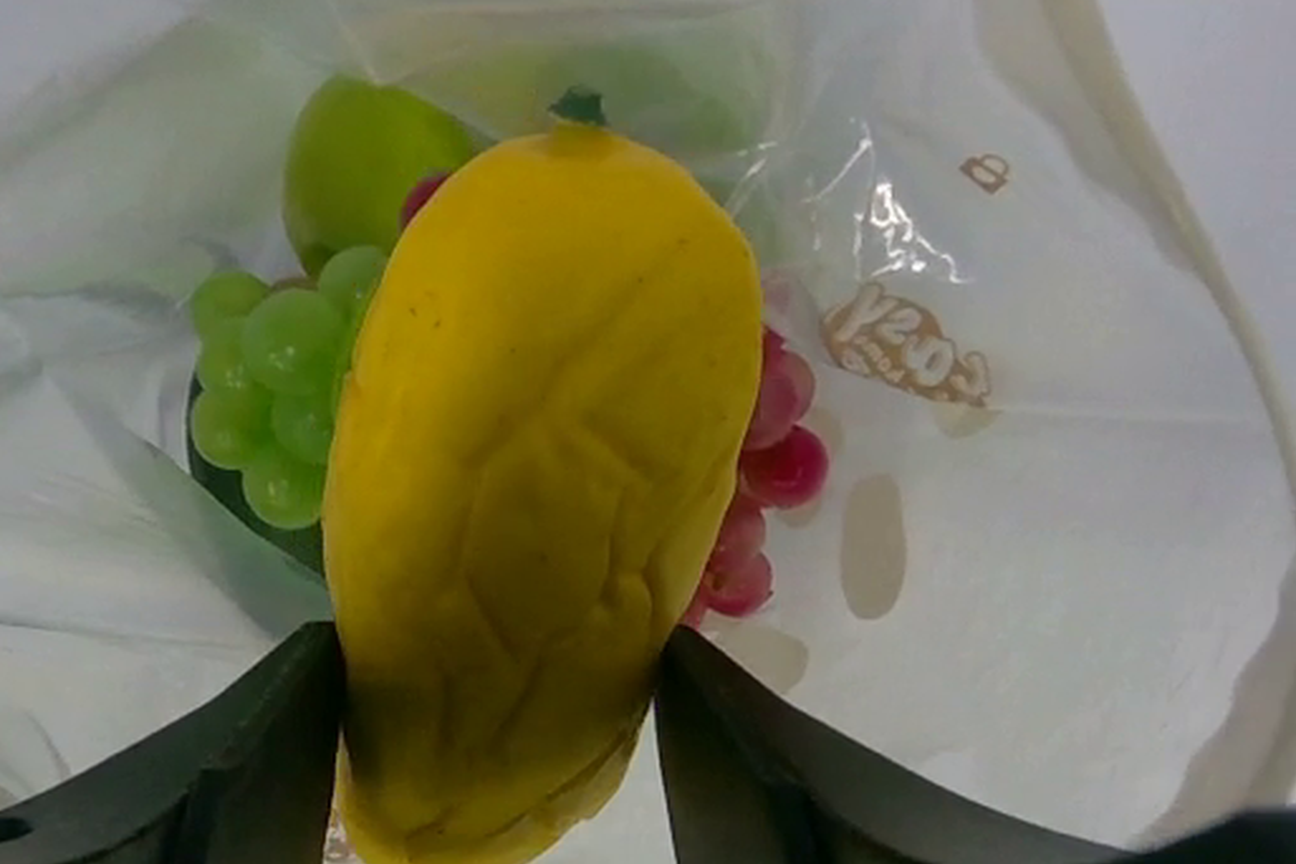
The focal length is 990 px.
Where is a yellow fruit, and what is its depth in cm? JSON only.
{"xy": [552, 395], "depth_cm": 11.0}
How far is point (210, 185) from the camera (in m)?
0.32
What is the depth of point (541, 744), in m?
0.13
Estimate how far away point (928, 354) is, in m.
0.27
